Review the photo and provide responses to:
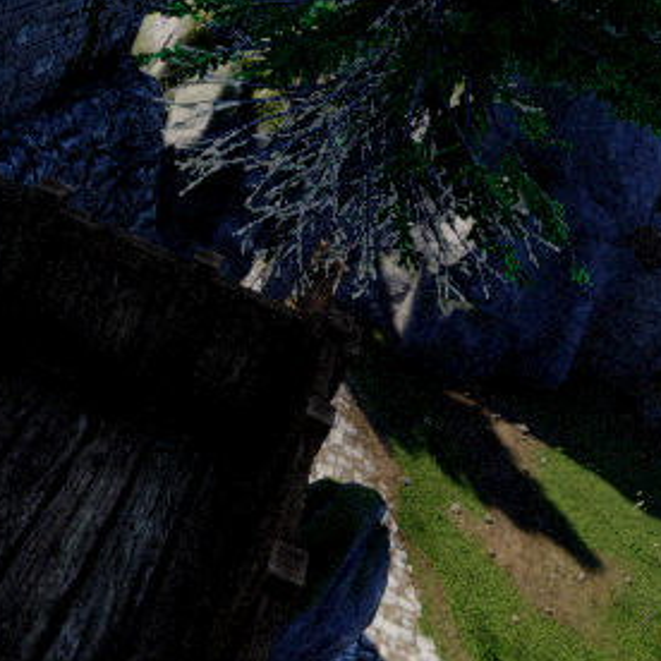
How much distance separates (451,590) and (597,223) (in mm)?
12788

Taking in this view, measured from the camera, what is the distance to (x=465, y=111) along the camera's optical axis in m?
6.43

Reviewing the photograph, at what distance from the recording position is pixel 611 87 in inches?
214

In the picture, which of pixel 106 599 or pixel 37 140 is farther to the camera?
pixel 37 140

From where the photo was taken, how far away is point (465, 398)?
909 inches

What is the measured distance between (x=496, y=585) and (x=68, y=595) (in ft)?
49.1

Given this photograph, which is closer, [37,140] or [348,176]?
[348,176]

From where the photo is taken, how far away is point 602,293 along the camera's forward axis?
2512 centimetres

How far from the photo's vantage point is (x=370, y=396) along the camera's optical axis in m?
20.5

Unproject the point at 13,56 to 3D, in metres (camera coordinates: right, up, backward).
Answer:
(-2.56, 2.29, -6.41)

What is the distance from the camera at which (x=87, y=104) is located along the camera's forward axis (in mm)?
8391

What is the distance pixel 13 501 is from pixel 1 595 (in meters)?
0.55

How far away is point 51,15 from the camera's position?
664 cm

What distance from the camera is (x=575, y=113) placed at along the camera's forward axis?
77.3ft

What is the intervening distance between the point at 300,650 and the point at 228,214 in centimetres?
588

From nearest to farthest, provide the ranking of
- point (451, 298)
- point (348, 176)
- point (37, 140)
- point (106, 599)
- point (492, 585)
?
point (106, 599)
point (348, 176)
point (37, 140)
point (492, 585)
point (451, 298)

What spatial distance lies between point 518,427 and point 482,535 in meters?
4.70

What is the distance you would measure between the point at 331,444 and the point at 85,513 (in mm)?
13617

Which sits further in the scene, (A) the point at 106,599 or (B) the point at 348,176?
(B) the point at 348,176

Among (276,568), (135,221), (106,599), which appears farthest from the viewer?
(135,221)

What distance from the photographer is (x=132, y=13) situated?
8.66 meters

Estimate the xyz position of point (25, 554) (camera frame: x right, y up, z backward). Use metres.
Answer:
(-1.50, -1.07, -4.48)

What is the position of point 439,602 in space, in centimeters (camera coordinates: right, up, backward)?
(239, -537, -1684)
